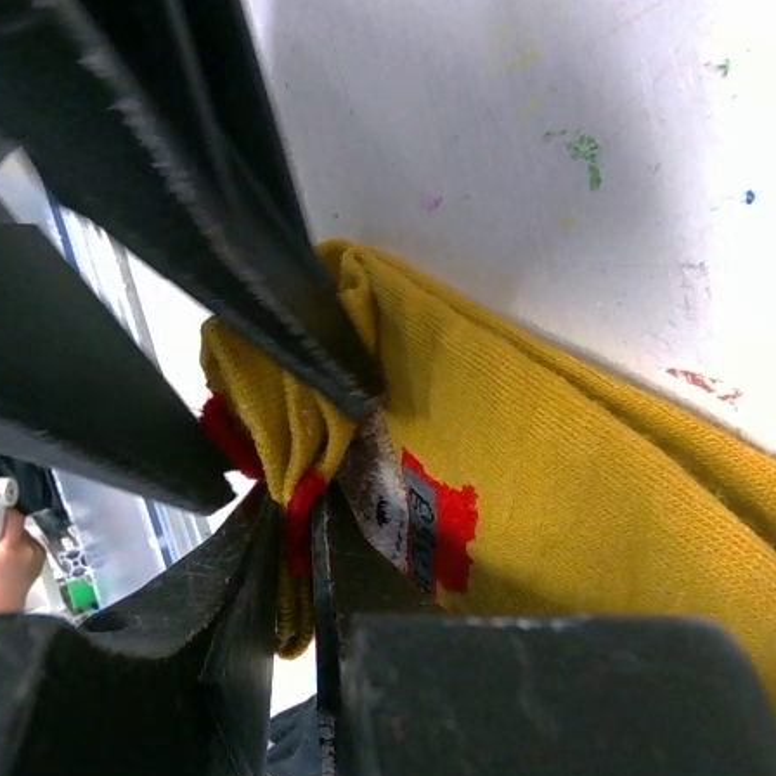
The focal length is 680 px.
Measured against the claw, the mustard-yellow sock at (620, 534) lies right.
